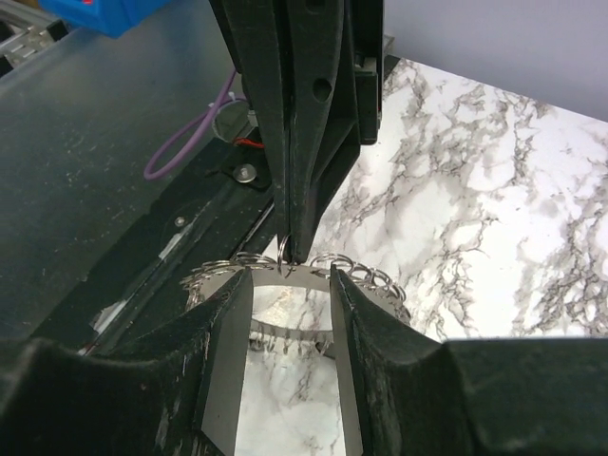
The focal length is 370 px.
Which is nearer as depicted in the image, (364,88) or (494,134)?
(364,88)

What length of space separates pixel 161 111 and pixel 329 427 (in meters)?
0.471

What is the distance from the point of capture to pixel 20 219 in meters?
0.447

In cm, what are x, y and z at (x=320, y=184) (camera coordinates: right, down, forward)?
(0.7, -2.4, 19.5)

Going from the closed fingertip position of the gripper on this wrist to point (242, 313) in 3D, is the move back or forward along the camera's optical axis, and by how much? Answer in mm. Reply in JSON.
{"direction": "back", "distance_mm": 25}

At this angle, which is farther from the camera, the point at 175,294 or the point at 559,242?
the point at 559,242

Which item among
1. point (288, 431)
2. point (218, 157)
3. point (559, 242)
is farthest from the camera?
point (218, 157)

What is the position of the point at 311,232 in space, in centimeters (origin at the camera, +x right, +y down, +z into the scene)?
(0.2, 0.1, 18.7)

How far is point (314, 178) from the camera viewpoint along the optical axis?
0.586 feet

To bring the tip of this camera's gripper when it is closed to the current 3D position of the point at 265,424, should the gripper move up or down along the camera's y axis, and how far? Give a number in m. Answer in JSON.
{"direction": "down", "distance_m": 0.154}

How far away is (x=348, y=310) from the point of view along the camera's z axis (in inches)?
3.96

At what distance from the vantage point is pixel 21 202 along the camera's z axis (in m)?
0.460

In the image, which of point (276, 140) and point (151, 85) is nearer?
point (276, 140)

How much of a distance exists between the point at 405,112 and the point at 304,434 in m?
0.439

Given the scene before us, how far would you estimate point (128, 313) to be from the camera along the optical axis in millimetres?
386

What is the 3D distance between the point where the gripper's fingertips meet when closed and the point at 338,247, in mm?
280

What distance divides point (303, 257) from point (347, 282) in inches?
2.35

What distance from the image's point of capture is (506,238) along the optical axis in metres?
0.429

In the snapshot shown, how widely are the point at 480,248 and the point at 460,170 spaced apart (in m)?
0.116

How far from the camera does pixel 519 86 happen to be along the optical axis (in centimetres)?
58.0

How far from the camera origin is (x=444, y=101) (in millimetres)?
557

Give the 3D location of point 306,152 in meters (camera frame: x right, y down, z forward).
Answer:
(0.000, -0.035, 0.168)

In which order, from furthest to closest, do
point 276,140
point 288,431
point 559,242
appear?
1. point 559,242
2. point 288,431
3. point 276,140

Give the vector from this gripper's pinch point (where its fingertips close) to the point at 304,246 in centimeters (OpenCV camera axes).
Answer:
(0.5, -1.2, 3.4)

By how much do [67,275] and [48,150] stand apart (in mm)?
208

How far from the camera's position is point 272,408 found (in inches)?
13.31

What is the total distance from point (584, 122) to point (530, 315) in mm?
332
